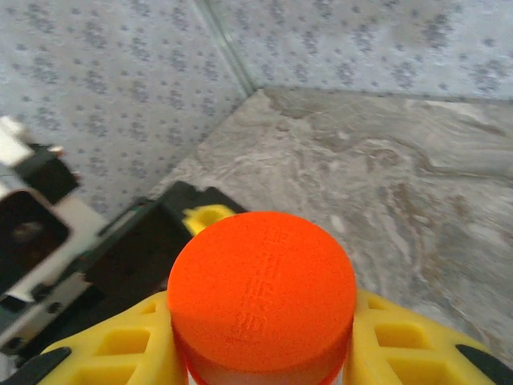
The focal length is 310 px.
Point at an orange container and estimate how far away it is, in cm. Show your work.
Position in the image: (262, 284)
Opposite edges: (167, 298), (355, 298)
Size in the image = 355 - 167 = 188 px
Physical size ≈ 4.7 cm
Distance from the camera = focal length · physical size / size in the image = 310 · 4.7 / 188 = 7.8 cm
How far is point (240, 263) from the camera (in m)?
0.09
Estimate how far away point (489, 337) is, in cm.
25.5
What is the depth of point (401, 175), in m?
0.41
